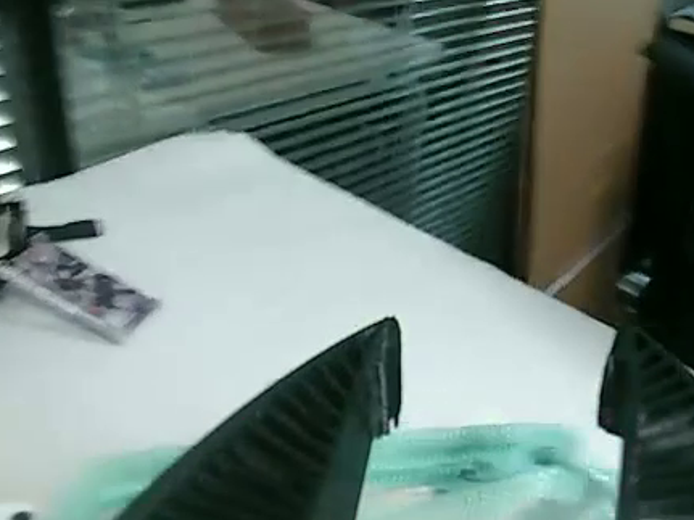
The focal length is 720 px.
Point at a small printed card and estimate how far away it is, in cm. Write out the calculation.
Position in the image: (73, 276)
Endpoints: (16, 255), (140, 325)
Span in pixels = sqrt((140 - 16)**2 + (325 - 255)**2) = 142 px
Real span ~ 9.4 cm
Depth = focal length * real span / span in pixels = 720 * 9.4 / 142 = 47.7 cm
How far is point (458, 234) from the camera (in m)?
1.186
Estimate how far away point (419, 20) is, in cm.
95.6
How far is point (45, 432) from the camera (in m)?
0.415
